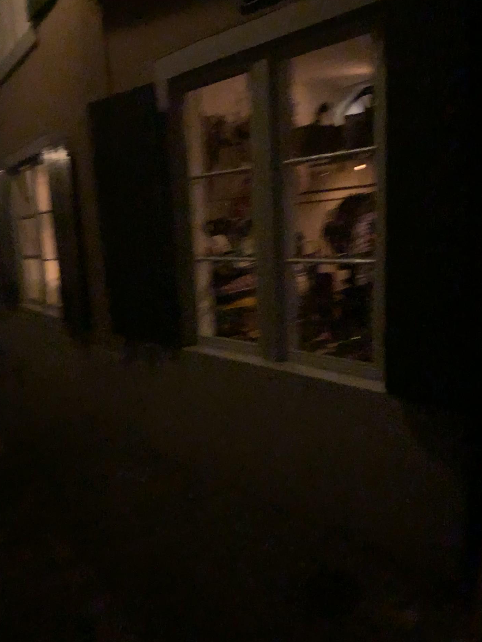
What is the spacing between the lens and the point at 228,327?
347 centimetres

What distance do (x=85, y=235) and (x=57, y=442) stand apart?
160 centimetres

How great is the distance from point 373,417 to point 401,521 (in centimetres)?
46

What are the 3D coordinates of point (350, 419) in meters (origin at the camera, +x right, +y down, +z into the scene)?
(0.50, 0.45, 2.49)

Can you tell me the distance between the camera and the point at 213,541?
265 centimetres

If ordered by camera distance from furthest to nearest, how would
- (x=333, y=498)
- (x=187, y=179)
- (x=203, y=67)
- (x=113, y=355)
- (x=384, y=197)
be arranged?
(x=113, y=355) > (x=187, y=179) > (x=203, y=67) > (x=333, y=498) > (x=384, y=197)

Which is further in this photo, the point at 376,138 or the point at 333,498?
the point at 333,498

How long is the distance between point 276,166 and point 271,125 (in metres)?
0.19

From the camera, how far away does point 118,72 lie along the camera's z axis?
3.37 meters

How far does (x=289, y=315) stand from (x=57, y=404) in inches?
115

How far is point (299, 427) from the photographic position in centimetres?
273

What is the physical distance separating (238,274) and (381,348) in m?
1.35

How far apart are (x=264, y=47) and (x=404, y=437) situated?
1.90 metres

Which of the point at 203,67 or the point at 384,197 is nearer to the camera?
the point at 384,197

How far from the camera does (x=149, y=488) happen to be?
126 inches

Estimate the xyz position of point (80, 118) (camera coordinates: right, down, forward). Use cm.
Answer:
(-117, -148, 397)

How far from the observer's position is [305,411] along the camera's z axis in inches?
106

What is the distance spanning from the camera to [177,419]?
11.4 feet

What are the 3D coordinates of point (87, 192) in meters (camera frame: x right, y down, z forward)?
(-1.15, -0.97, 4.08)

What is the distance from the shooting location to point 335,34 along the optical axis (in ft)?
7.59

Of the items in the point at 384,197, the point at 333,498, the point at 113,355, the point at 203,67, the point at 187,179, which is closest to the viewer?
the point at 384,197

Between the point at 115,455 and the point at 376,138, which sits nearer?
the point at 376,138

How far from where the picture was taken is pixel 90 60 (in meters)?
3.68
